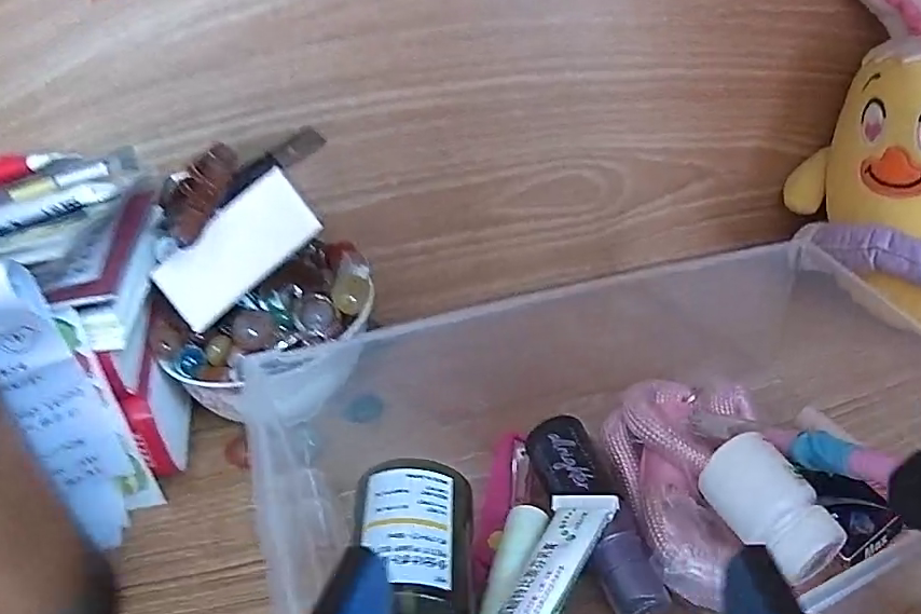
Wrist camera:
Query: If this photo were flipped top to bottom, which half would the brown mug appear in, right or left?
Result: left
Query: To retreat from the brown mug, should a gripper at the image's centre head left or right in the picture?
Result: right
